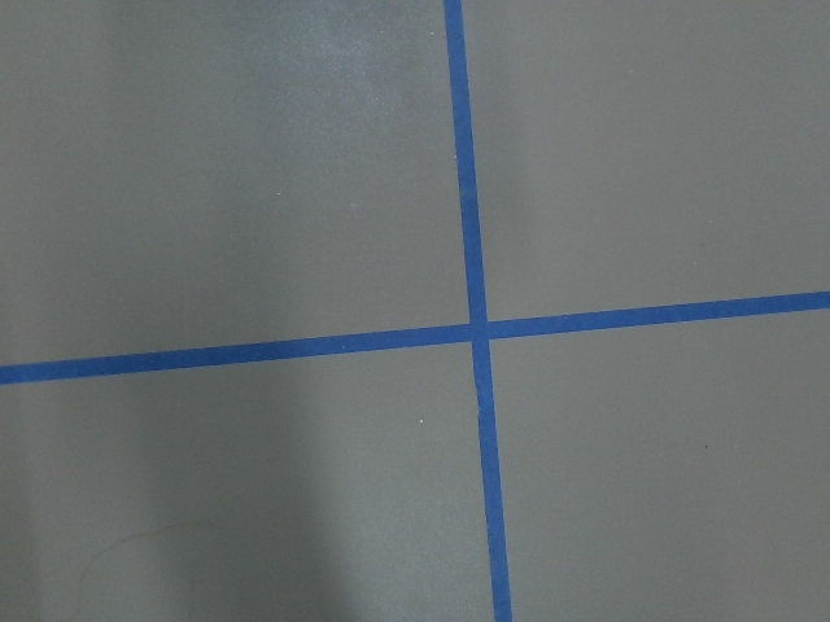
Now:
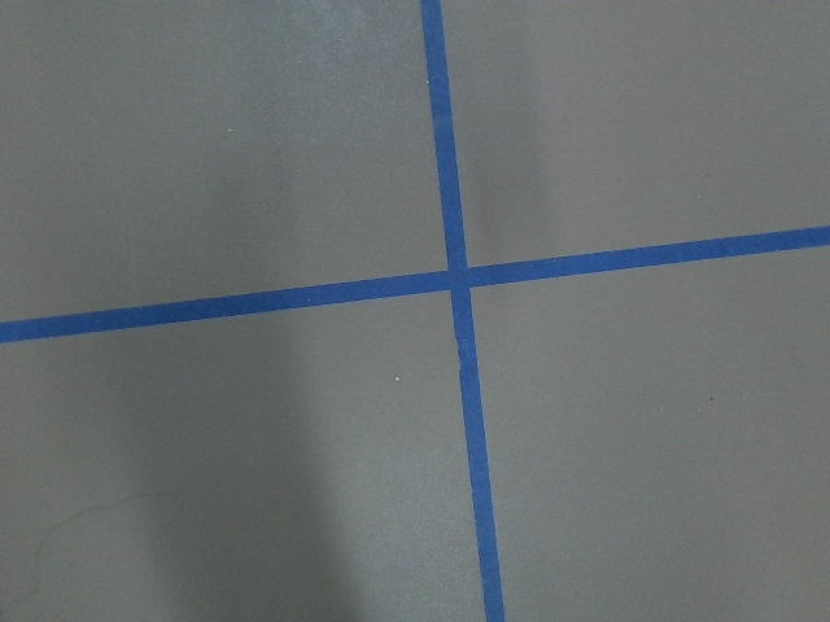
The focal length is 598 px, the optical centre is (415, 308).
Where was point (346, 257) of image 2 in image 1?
[379, 309]
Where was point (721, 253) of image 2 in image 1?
[715, 314]
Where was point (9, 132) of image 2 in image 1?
[81, 190]
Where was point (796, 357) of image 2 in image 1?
[783, 410]
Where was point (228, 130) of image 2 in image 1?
[278, 193]
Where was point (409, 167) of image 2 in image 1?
[437, 231]
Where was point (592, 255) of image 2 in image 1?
[599, 314]
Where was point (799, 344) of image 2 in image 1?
[786, 398]
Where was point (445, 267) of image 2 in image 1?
[467, 321]
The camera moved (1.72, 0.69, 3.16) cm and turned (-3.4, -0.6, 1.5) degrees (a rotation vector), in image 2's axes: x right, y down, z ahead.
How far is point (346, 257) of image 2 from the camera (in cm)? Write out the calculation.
Same point in image 1: (379, 309)
Lens distortion: small
Corrected for the turn = (379, 309) rotated by (3.4, 0.6, -1.5) degrees = (385, 274)
Parallax in x = 385 - 346 = 39 px
Pixels from centre = 385 - 415 = -30 px
Depth = (focal length * move right - pixels from centre * move ahead) / parallax = (598 * 1.72 - (-30) * 3.16) / 39 = (1028.56 - (-94.8)) / 39 = 1123.36 / 39 = 28.8 cm
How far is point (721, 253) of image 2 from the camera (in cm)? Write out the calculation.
Same point in image 1: (715, 314)
Lens distortion: small
Corrected for the turn = (715, 314) rotated by (3.4, 0.6, -1.5) degrees = (723, 270)
Parallax in y = 270 - 253 = 17 px
Pixels from centre = 270 - 308 = -38 px
Depth = (focal length * move down - pixels from centre * move ahead) / parallax = (598 * 0.69 - (-38) * 3.16) / 17 = (412.62 - (-120.08)) / 17 = 532.7 / 17 = 31.3 cm
